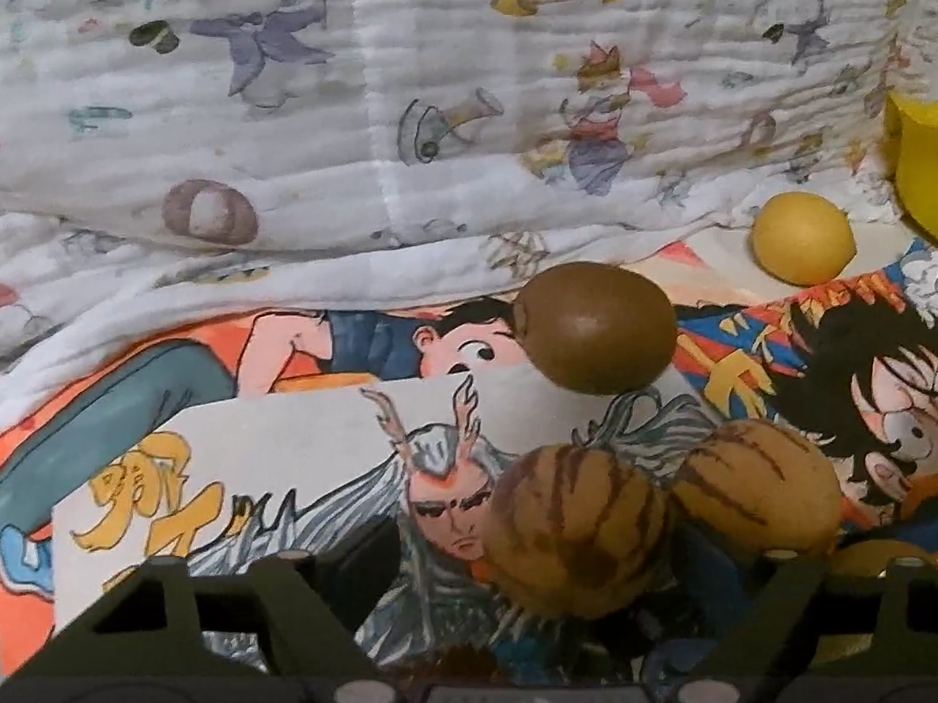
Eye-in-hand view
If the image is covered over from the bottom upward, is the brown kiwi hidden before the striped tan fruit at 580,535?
no
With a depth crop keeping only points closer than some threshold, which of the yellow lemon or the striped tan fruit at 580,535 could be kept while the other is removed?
the striped tan fruit
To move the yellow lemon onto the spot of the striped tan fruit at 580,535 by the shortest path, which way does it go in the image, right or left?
left
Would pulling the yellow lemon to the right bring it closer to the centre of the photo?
no
